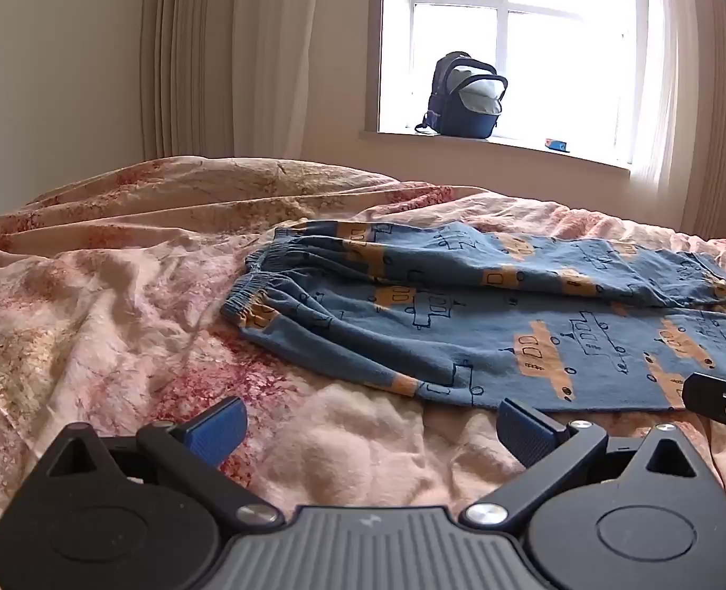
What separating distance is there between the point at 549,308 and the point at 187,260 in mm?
392

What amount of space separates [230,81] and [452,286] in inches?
75.74

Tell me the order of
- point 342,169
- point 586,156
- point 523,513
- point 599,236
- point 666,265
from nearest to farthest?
point 523,513
point 666,265
point 599,236
point 342,169
point 586,156

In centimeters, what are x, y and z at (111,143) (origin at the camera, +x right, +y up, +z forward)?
(-139.5, 84.3, 172.9)

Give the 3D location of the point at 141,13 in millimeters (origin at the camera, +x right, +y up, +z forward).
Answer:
(-1305, 1653, 1573)

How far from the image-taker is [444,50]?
2.097m

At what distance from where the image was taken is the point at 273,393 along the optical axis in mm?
248

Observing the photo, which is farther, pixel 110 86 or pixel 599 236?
pixel 110 86

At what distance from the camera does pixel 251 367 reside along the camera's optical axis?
0.890ft

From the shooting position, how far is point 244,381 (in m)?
0.255

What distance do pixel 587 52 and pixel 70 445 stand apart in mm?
2788

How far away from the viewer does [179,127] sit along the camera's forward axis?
1.845 m

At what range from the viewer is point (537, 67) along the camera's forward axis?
1.974 m

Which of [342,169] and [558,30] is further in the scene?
[558,30]

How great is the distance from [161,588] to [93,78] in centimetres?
229.8

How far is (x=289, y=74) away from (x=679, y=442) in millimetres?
1914

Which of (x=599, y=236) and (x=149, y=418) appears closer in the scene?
(x=149, y=418)

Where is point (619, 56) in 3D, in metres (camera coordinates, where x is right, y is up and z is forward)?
(1.622, 1.547, 1.756)

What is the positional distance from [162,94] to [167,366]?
2154 mm

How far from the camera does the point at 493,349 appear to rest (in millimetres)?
289

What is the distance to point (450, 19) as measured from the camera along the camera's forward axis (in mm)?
2004

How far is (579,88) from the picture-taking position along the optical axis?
1935 millimetres

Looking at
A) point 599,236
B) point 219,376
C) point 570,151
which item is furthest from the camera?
point 570,151
